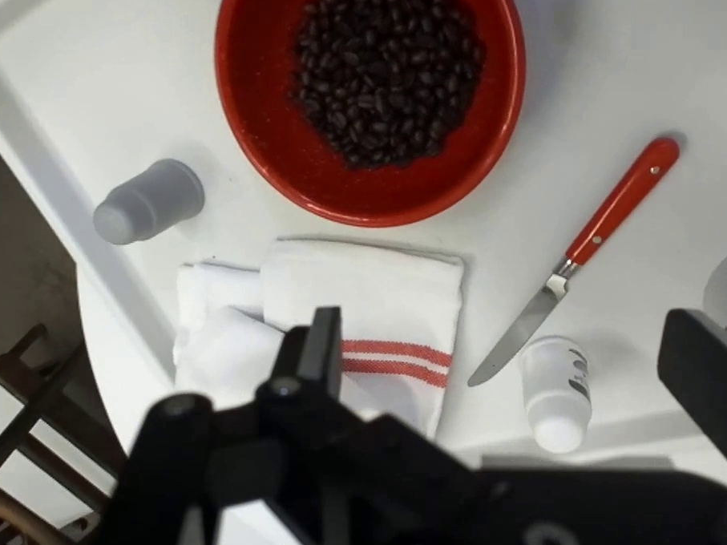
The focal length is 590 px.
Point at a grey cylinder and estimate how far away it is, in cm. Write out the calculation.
Location: (151, 201)
Endpoints: (134, 177), (162, 232)
Span in the image = √((162 − 134)² + (232 − 177)²) = 62 px
True span ≈ 4.0 cm
Depth = focal length × true span / span in the image = 590 × 4.0 / 62 = 38.1 cm
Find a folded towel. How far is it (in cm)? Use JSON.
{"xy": [372, 285], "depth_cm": 40.7}
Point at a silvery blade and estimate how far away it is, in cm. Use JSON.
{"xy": [523, 324], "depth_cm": 40.2}
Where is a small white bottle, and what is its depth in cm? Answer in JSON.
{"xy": [555, 397], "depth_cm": 36.4}
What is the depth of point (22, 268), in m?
1.579
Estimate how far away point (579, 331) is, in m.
0.394
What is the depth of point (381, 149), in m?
0.357
